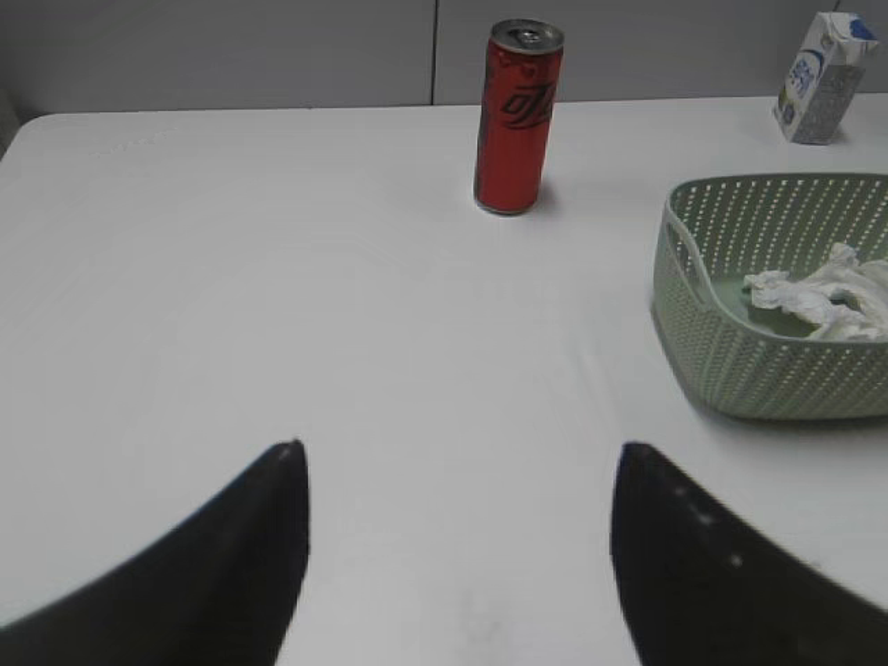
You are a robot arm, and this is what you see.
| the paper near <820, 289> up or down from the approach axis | down |
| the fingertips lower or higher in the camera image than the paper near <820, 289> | lower |
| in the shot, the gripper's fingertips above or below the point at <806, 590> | above |
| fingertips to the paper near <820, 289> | 17.1 inches |
